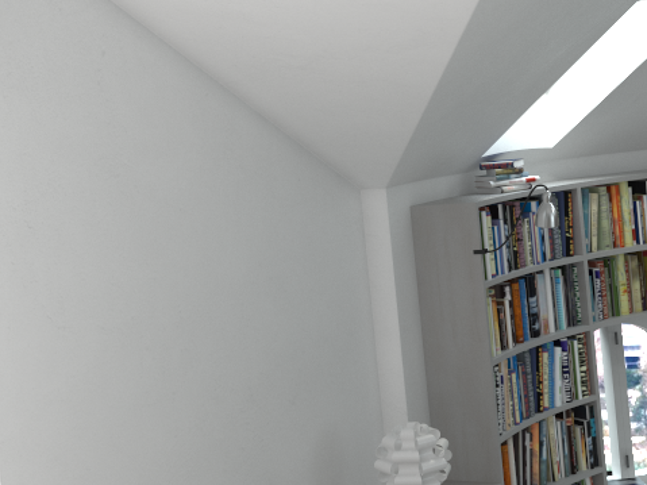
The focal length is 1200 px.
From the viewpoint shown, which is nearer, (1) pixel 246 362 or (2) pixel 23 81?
(2) pixel 23 81

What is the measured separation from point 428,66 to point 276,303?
1.23 m

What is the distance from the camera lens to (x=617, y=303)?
666cm

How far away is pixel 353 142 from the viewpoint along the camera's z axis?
508cm

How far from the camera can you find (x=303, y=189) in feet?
16.9

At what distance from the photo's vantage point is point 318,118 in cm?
484

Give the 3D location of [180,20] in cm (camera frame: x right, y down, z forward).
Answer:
(-49, -76, 408)

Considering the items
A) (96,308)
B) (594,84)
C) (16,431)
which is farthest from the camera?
(594,84)

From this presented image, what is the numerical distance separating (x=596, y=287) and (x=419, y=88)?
8.28 feet

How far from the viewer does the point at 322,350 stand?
5.26 metres

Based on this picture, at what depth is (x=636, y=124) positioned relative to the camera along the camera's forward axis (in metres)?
6.68

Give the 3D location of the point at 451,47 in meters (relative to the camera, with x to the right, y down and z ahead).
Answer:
(0.44, -0.67, 4.09)

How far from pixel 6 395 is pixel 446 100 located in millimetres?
2146

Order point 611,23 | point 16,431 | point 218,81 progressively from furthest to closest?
point 611,23, point 218,81, point 16,431

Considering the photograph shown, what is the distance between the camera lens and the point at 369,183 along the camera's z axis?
18.3 ft

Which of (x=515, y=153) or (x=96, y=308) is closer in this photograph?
(x=96, y=308)

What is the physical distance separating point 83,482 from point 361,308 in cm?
213

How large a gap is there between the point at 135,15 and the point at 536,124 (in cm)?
306

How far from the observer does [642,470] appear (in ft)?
52.1

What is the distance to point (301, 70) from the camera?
173 inches

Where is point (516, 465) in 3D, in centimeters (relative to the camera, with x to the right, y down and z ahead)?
(99, 114, 621)

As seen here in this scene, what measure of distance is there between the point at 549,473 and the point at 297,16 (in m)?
3.38
